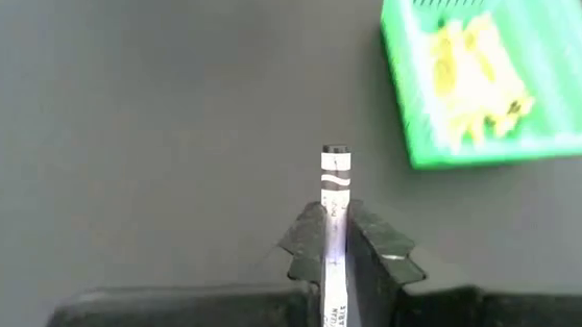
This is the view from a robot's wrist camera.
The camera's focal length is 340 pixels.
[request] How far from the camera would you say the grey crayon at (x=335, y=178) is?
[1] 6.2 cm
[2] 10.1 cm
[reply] 2
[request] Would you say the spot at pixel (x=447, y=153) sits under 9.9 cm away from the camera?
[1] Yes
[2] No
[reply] 2
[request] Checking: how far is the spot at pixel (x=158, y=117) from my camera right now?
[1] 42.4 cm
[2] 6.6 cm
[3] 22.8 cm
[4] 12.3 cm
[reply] 3
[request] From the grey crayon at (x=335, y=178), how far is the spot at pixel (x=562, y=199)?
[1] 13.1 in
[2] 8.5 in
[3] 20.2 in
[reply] 2
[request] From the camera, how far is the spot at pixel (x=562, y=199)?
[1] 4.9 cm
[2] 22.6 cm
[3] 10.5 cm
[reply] 2
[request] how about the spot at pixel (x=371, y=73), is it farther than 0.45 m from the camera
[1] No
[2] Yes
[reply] 1
